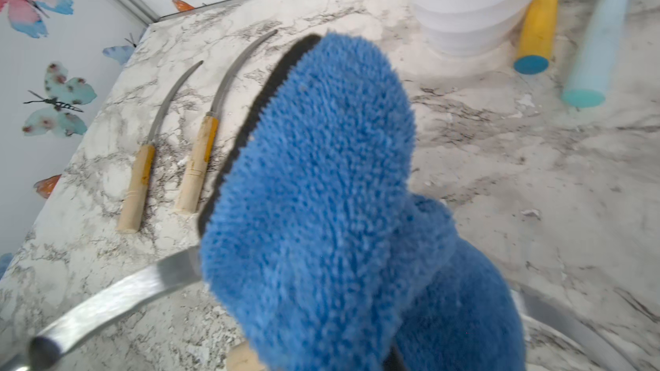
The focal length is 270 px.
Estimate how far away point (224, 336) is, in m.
0.258
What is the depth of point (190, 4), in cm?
61.3
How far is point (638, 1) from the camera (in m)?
0.224
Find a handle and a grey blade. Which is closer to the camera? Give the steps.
Handle: pixel (128, 224), depth: about 35.3 cm
Grey blade: pixel (242, 58), depth: about 42.5 cm
Compare the depths: 35.3 < 42.5
Closer to the camera: handle
